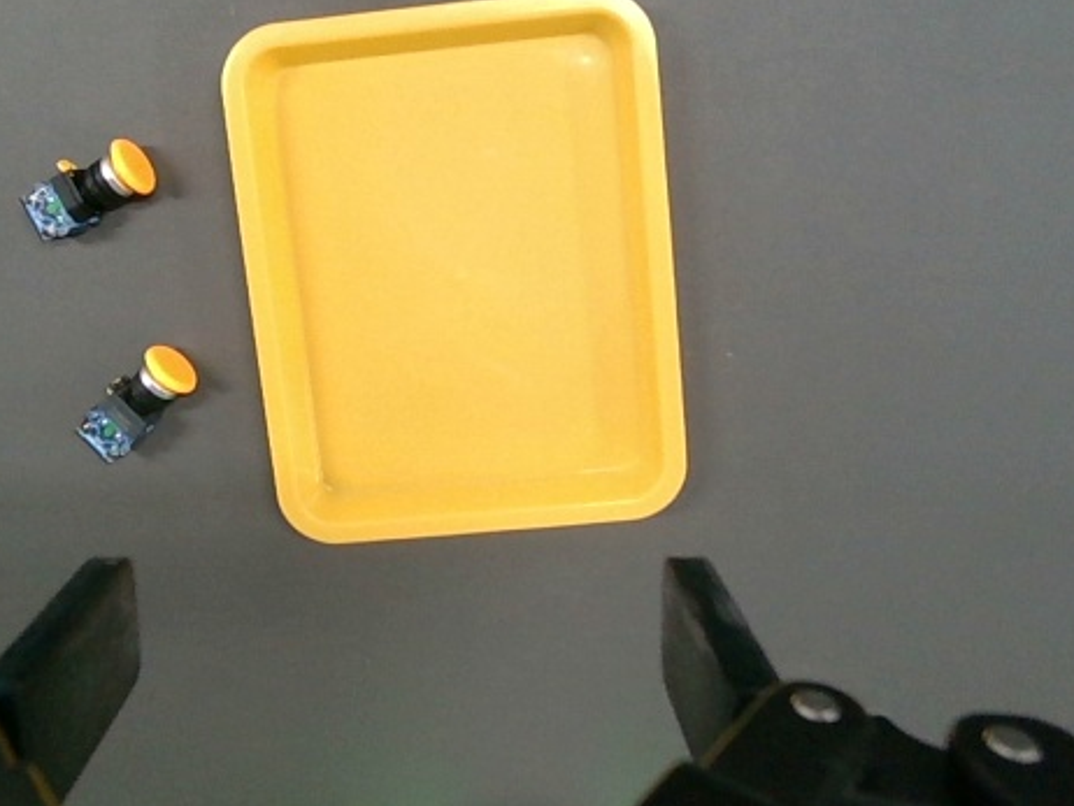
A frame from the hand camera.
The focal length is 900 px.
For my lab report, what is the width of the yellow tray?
11 inches
